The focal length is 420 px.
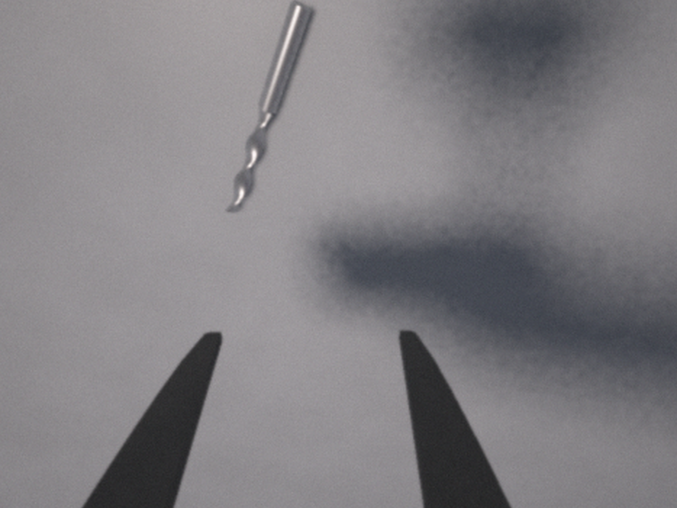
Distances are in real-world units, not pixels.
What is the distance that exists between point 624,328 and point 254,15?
258 millimetres

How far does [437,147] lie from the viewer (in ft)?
0.62

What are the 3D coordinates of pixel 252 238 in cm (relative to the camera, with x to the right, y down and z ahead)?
(-4.4, -0.8, 22.0)

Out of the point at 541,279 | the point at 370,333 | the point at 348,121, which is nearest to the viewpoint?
the point at 348,121

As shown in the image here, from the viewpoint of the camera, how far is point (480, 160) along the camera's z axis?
0.19 metres

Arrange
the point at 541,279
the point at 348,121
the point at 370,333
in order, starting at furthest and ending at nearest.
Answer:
1. the point at 370,333
2. the point at 541,279
3. the point at 348,121

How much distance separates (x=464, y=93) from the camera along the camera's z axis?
17.6 centimetres

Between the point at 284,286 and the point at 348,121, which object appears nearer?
the point at 348,121

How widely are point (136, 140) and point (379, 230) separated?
0.398 ft

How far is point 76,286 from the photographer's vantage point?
0.791 ft

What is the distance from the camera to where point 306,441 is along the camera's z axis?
319 millimetres

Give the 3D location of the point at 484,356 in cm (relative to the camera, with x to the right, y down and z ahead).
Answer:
(9.2, 6.4, 26.3)

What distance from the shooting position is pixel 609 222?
208 millimetres

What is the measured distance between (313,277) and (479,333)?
0.11m

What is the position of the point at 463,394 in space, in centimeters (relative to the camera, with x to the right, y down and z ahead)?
(8.4, 9.4, 28.4)

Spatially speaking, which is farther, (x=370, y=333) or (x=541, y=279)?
(x=370, y=333)

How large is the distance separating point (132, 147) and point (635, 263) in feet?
0.85

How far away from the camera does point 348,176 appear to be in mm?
199

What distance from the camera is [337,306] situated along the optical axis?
0.24 m

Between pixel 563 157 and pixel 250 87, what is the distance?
0.14 metres

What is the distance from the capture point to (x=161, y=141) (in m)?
0.19

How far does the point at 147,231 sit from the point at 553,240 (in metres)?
0.21
